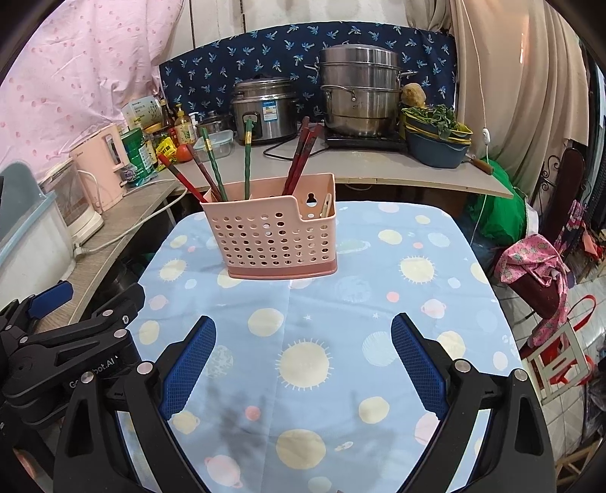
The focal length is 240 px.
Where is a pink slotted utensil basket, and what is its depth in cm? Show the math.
Location: (270, 235)
Edges: (213, 234), (335, 223)
Size in pixels = √((335 - 213)² + (234 - 223)²) = 122 px
Actual size ≈ 17.8 cm
Depth = focal length × actual size / size in pixels = 240 × 17.8 / 122 = 35.0 cm
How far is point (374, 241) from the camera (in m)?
0.42
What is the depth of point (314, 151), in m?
0.71
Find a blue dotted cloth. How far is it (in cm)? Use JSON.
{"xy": [303, 399], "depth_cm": 23.6}
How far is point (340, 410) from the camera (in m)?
0.22
